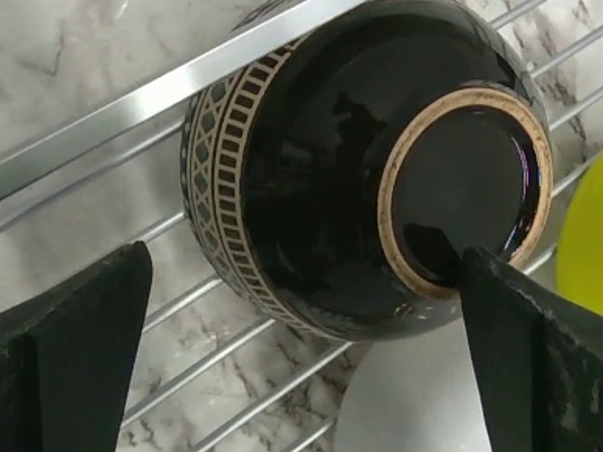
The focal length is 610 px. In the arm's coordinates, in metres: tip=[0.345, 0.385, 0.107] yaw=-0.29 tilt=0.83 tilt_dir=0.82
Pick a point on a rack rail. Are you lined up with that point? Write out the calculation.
Rack rail: pixel (52, 146)
Going straight down, the gripper lands at: (302, 261)
Offset right in the image ≈ -0.054 m
Offset up in the image ≈ 0.031 m
Image right, in the arm's axes = (cos(yaw), sin(yaw)) = (cos(-0.29), sin(-0.29)) = (0.958, -0.286)
Image up, in the arm's axes = (-sin(yaw), cos(yaw)) = (0.286, 0.958)
Move = offset right × image right + offset up × image up = -0.054 × (0.958, -0.286) + 0.031 × (0.286, 0.958) = (-0.043, 0.045) m
New position = tip + move = (0.345, 0.385) + (-0.043, 0.045) = (0.302, 0.430) m
Length of the move = √((-0.043)² + 0.045²) = 0.062 m
Lined up (within 0.02 m)? 0.062 ≥ 0.02, so no
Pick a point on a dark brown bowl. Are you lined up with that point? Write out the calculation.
Dark brown bowl: pixel (336, 177)
Going straight down, the gripper lands at: (302, 261)
Offset right in the image ≈ 0.004 m
Offset up in the image ≈ 0.021 m
Image right, in the arm's axes = (cos(yaw), sin(yaw)) = (cos(-0.29), sin(-0.29)) = (0.958, -0.286)
Image up, in the arm's axes = (-sin(yaw), cos(yaw)) = (0.286, 0.958)
Move = offset right × image right + offset up × image up = 0.004 × (0.958, -0.286) + 0.021 × (0.286, 0.958) = (0.010, 0.019) m
New position = tip + move = (0.345, 0.385) + (0.010, 0.019) = (0.355, 0.404) m
Length of the move = √(0.010² + 0.019²) = 0.021 m
Lined up (within 0.02 m)? 0.021 ≥ 0.02, so no
